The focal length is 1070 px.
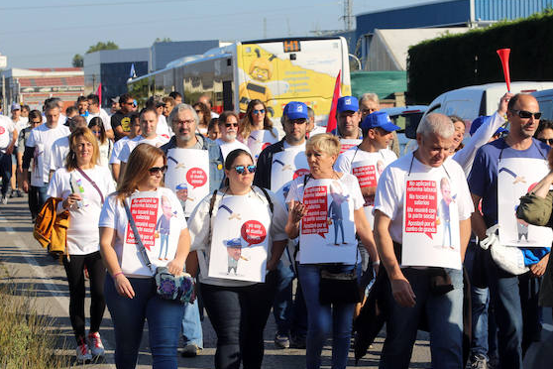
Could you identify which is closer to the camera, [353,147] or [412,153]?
[412,153]

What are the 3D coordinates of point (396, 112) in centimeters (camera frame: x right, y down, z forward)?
(224, -133, 1997)

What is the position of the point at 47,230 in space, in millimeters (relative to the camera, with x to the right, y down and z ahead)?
(-1806, 363, 8452)

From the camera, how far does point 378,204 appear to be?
6.28 m

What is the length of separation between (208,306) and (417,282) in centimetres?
151

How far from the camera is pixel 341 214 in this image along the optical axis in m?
7.15

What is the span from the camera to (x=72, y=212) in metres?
8.36

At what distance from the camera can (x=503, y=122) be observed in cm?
791

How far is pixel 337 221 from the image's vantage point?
23.4 ft

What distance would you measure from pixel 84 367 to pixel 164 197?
2.03 m

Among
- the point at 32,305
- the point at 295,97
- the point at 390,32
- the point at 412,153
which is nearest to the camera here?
the point at 412,153

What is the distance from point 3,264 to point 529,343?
25.2ft

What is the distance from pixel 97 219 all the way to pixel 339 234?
2.27m

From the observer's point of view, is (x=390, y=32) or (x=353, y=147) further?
(x=390, y=32)

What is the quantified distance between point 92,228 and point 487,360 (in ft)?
10.4

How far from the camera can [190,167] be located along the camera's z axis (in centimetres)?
936

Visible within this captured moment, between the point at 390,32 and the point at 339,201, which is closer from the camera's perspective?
the point at 339,201

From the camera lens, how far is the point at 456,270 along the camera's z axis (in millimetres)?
6184

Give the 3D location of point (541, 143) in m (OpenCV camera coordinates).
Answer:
(1.71, -0.27, 6.92)

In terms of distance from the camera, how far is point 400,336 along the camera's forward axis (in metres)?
6.34

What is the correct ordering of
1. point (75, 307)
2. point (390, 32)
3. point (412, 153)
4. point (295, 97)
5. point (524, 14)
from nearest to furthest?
point (412, 153) → point (75, 307) → point (295, 97) → point (390, 32) → point (524, 14)

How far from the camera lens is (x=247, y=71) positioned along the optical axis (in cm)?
2216

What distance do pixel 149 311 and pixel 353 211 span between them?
4.98 feet
